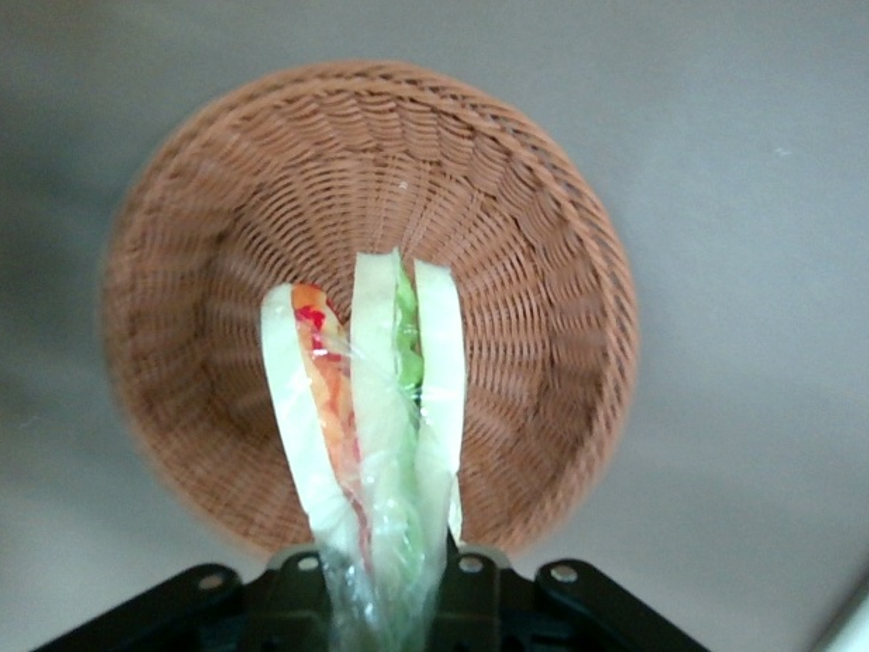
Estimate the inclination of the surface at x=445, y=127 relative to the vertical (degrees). ~31 degrees.
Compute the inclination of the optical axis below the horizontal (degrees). ~76 degrees.
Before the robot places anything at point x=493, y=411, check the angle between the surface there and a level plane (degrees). ~5 degrees.
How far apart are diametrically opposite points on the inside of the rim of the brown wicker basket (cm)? ~26 centimeters.
